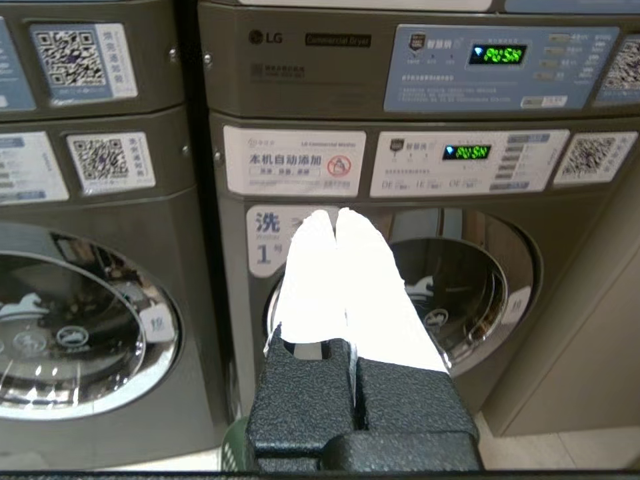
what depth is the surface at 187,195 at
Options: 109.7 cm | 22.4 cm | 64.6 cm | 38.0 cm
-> 64.6 cm
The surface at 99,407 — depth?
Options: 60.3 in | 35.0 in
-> 35.0 in
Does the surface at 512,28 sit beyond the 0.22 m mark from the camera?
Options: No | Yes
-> Yes
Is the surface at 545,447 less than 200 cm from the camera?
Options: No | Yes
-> Yes
